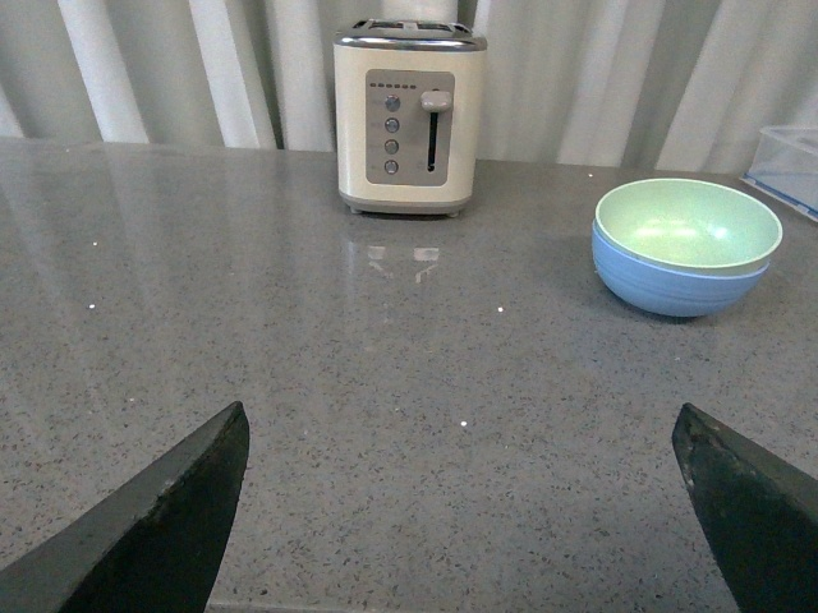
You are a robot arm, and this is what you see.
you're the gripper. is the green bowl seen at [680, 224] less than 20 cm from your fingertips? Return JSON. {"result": false}
